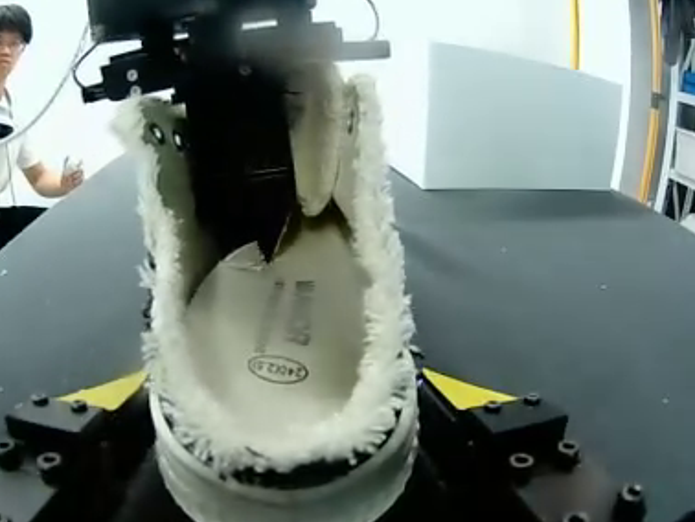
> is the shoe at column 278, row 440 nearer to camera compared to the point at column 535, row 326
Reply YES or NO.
YES.
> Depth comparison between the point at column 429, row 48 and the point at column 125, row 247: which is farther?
point at column 429, row 48
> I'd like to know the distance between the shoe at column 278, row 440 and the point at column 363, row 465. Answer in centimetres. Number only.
1.9
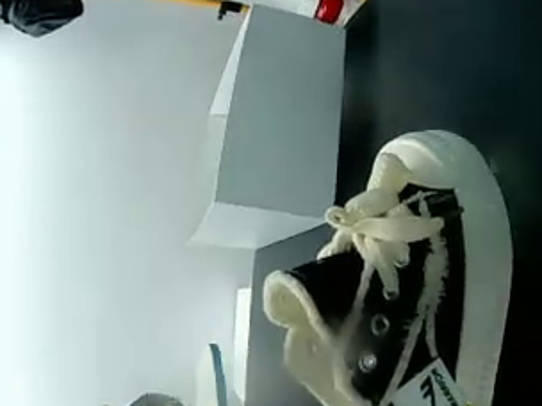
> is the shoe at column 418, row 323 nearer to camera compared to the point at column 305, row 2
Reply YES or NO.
YES.
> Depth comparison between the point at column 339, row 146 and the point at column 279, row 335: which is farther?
point at column 279, row 335
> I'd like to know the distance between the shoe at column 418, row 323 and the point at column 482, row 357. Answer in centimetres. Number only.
4.6
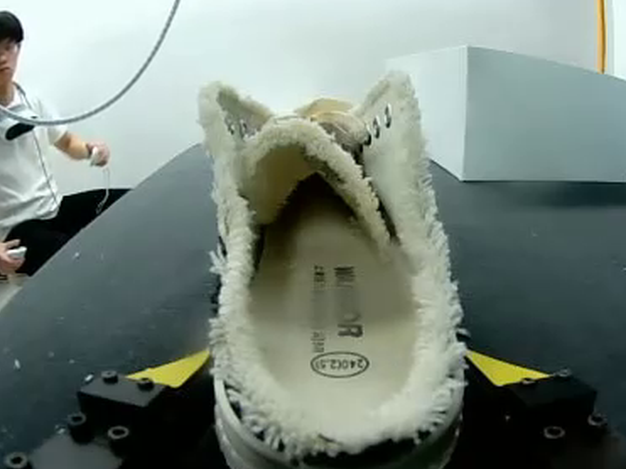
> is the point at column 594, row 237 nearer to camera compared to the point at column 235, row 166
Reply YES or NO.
NO.
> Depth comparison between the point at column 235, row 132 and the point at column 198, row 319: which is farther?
point at column 198, row 319
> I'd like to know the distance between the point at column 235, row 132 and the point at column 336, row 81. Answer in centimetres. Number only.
129.3
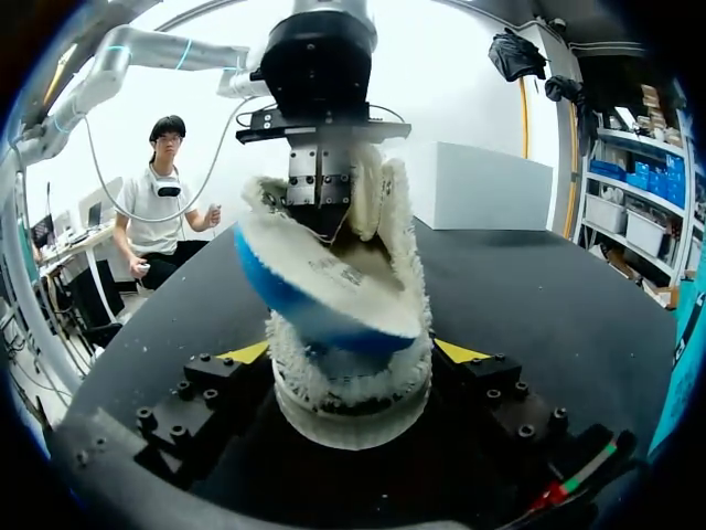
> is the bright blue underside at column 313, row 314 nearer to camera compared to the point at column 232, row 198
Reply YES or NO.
YES.
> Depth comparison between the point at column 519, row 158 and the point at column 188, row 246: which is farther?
point at column 188, row 246
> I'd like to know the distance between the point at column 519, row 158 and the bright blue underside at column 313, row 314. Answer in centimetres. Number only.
44.0
